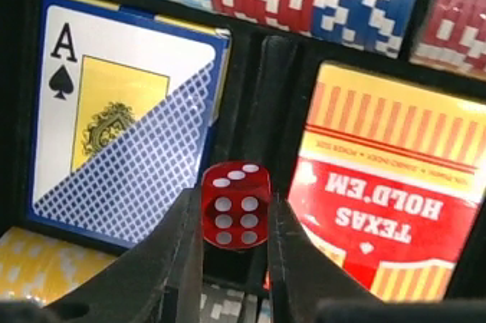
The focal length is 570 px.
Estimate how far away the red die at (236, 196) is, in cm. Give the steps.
Physical size: about 2.3 cm
Edge pixels: (236, 161), (236, 249)
Size in pixels = 249 - 161 = 88 px
Depth = focal length * physical size / size in pixels = 570 * 2.3 / 88 = 14.9 cm
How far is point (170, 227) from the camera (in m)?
0.116
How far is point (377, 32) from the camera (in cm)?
16.2
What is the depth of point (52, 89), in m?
0.200
